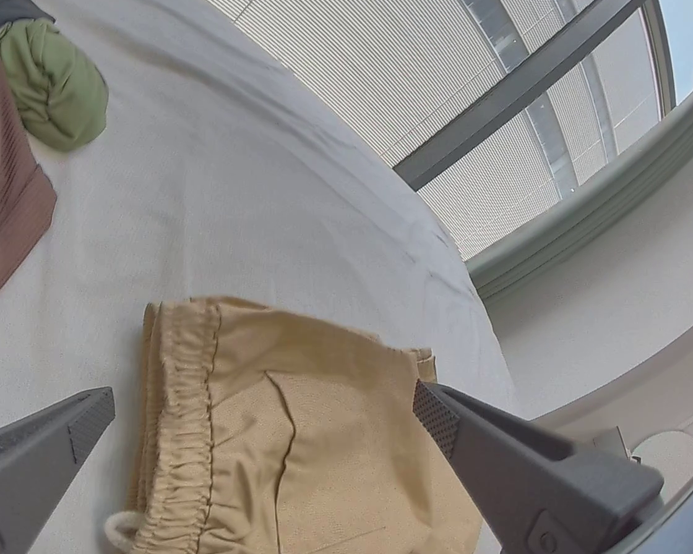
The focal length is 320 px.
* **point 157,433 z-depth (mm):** 125
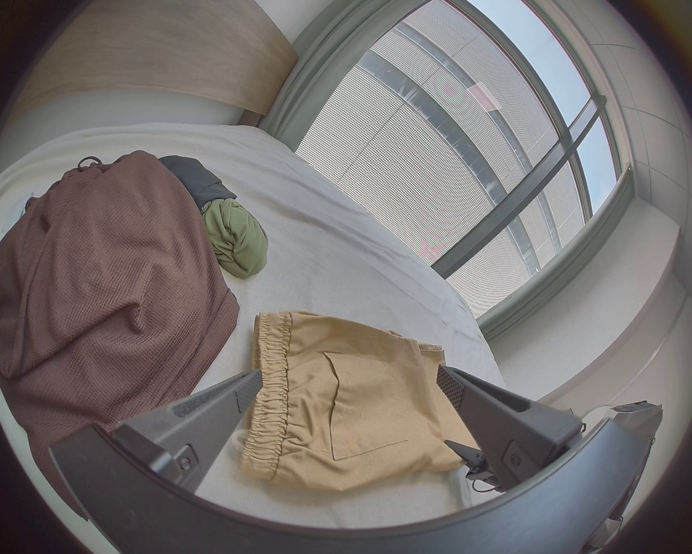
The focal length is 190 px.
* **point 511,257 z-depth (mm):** 1225
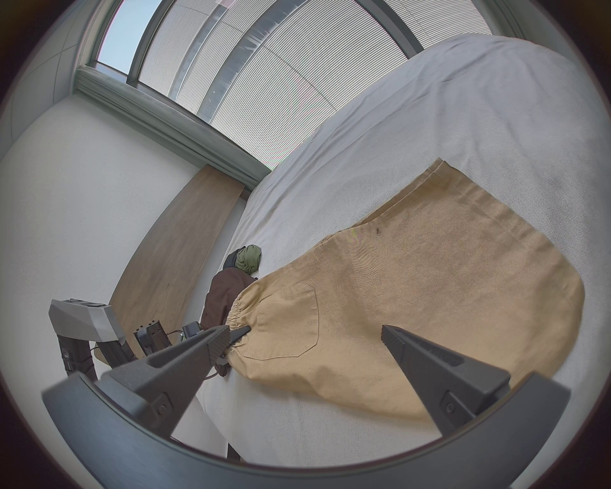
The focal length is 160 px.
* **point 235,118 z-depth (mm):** 999
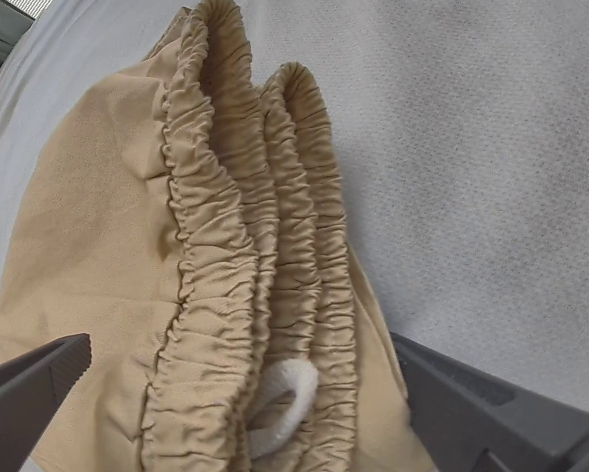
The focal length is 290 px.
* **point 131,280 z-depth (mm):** 115
